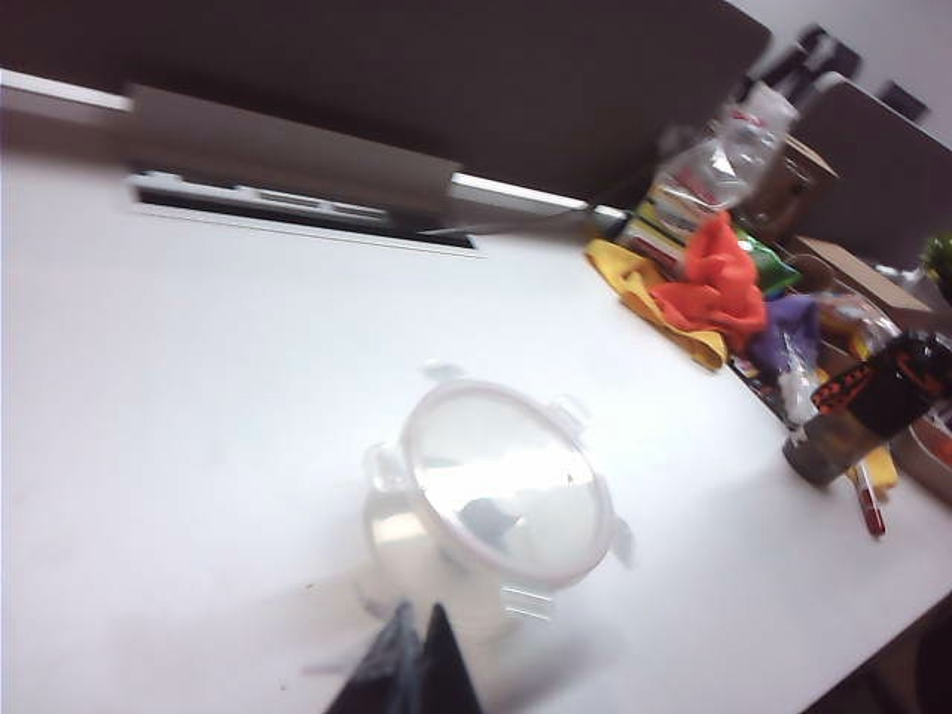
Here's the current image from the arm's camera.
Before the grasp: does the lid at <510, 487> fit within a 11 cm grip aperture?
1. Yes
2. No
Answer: 2. No
